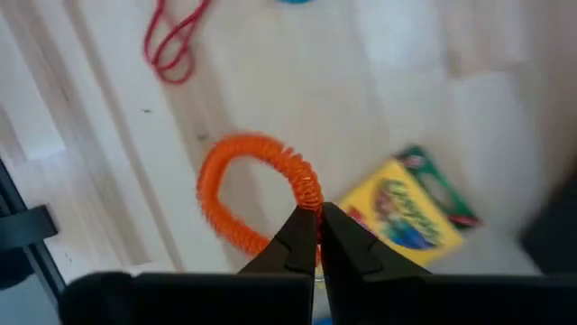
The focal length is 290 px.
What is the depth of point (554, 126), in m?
0.179
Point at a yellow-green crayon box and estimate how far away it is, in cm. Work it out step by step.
Pixel: (389, 204)
Endpoints: (366, 180), (433, 259)
Size in the image = sqrt((433 - 366)**2 + (259 - 180)**2) = 104 px
Physical size ~ 7.1 cm
Depth = focal length * physical size / size in the image = 290 * 7.1 / 104 = 19.8 cm
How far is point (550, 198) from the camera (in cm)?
18.7
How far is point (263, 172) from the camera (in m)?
0.203
